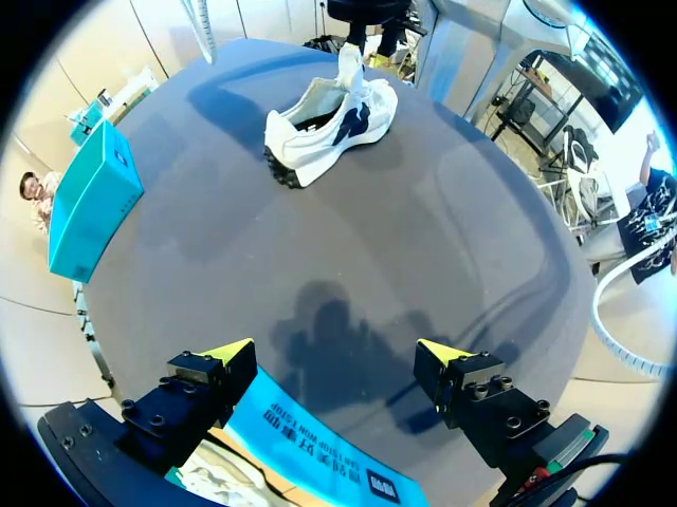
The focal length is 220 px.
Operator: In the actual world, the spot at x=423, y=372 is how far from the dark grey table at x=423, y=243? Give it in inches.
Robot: The distance is about 9.6 inches.
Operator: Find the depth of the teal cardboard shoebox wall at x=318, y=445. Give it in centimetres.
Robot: 18.8 centimetres from the camera.
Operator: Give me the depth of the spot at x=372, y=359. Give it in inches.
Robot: It's roughly 10.7 inches from the lens.
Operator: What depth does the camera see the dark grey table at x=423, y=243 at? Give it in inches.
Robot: Close to 12.3 inches.
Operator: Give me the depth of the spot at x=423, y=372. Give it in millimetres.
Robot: 96 millimetres, roughly.
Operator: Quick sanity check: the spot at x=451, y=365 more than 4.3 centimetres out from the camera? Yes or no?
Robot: yes
